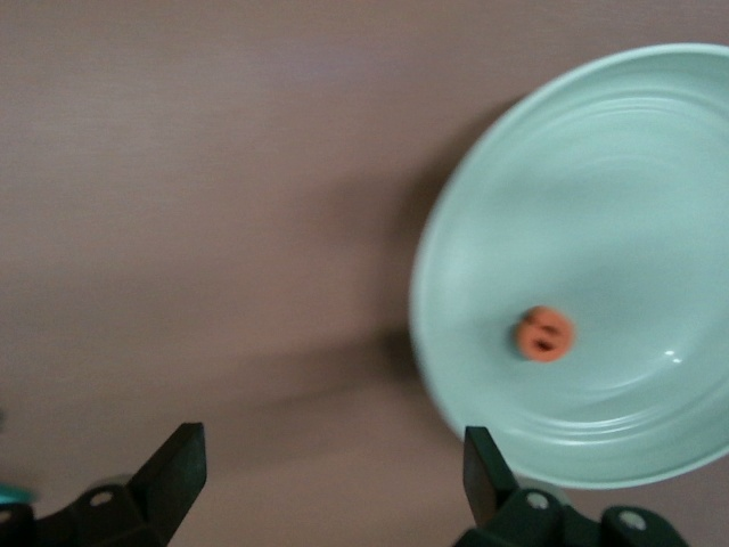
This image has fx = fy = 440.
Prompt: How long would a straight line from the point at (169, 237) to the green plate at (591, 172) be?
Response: 19.0 cm

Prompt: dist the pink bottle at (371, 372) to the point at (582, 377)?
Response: I don't see any pink bottle in this image.

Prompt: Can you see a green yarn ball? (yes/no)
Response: no

